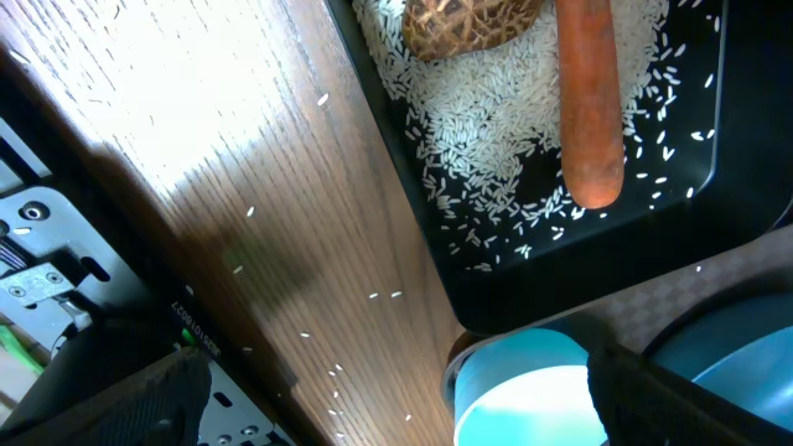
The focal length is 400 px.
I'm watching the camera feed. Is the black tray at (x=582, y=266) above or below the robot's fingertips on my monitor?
The black tray at (x=582, y=266) appears above the robot's fingertips in the photo.
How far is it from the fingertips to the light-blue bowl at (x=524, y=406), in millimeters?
Approximately 288mm.
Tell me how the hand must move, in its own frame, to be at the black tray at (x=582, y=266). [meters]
Move 0.111m to the right, 0.057m down and 0.135m forward.
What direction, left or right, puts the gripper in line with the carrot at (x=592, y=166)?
Going by the photo, right.
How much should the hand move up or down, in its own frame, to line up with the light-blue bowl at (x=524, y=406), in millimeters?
The gripper should go 213mm down.
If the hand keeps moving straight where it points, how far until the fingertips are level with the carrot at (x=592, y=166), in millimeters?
That'd be 114mm.
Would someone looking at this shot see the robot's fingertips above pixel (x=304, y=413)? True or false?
True.
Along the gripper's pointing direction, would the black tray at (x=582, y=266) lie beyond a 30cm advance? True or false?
false
